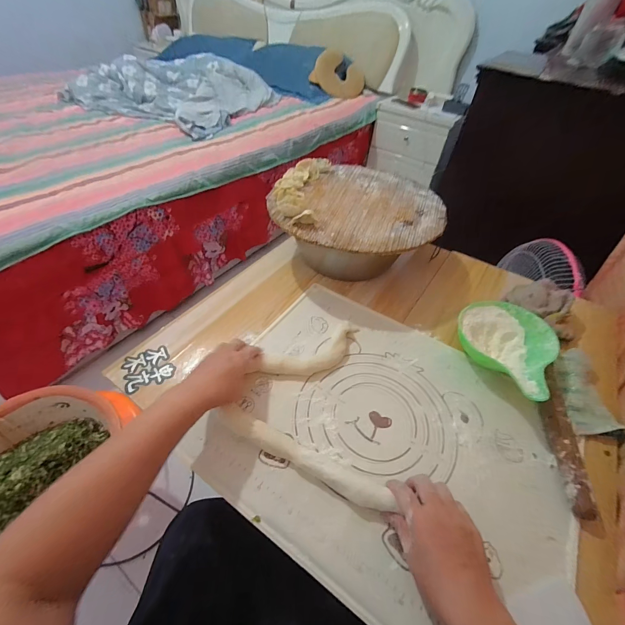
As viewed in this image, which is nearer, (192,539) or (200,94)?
(192,539)

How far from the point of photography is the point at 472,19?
168.8cm

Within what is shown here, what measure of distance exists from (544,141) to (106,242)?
1558 millimetres

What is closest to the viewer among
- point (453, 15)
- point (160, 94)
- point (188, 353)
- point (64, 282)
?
point (188, 353)

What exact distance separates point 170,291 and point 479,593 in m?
1.207

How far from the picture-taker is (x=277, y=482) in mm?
380

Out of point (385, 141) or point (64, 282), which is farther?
point (385, 141)

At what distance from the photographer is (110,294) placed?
0.995 meters

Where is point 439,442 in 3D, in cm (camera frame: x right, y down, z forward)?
(18.0, 18.5, 42.9)

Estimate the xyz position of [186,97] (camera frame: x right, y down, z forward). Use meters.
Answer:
(-0.603, -1.020, 1.476)

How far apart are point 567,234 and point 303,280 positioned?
106.5 cm

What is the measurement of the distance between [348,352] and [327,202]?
32.0 cm

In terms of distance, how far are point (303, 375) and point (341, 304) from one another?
18.2 centimetres

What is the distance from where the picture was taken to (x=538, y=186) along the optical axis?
120.9cm

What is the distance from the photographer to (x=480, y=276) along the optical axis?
701 millimetres

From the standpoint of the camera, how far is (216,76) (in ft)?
5.396

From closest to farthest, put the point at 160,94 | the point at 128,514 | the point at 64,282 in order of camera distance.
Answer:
the point at 128,514 < the point at 64,282 < the point at 160,94

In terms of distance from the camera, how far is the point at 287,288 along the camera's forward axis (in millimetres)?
640

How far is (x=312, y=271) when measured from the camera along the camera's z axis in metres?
0.677

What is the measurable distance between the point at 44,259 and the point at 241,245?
71.2 cm

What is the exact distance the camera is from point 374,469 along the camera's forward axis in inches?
15.64

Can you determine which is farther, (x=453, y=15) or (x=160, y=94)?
(x=453, y=15)

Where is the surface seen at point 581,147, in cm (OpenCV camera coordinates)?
(90.3, -55.2, 106.0)
